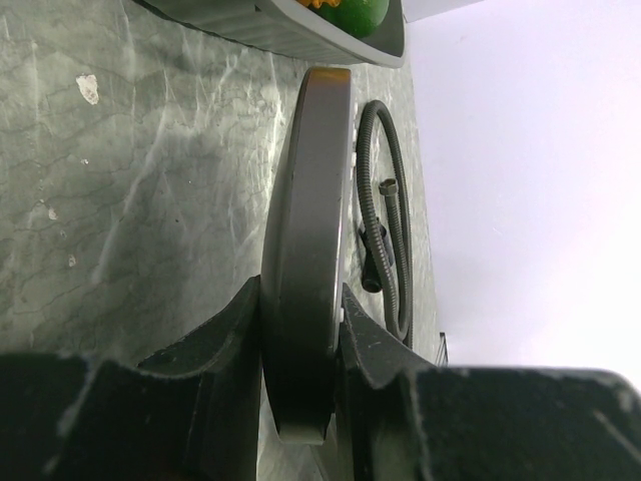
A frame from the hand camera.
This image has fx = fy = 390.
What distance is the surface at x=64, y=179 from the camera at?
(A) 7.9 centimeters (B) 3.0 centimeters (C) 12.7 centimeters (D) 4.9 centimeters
(C) 12.7 centimeters
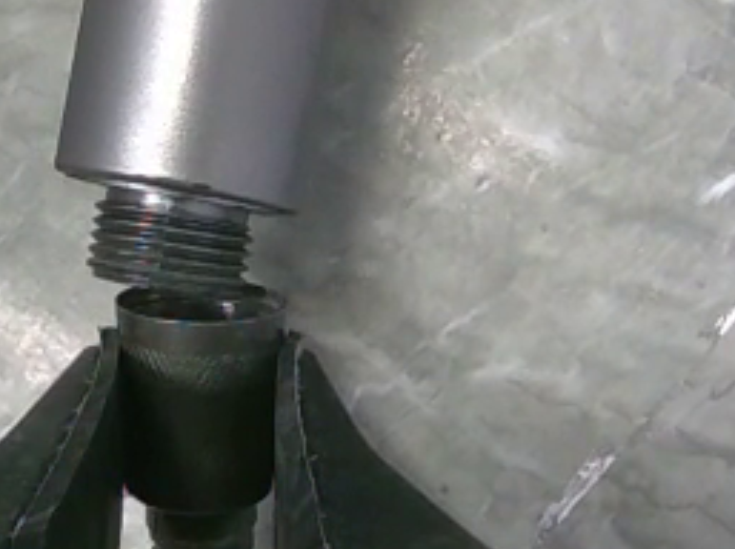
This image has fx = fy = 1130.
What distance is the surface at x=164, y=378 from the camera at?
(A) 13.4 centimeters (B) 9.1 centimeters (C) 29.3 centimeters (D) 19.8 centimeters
(A) 13.4 centimeters
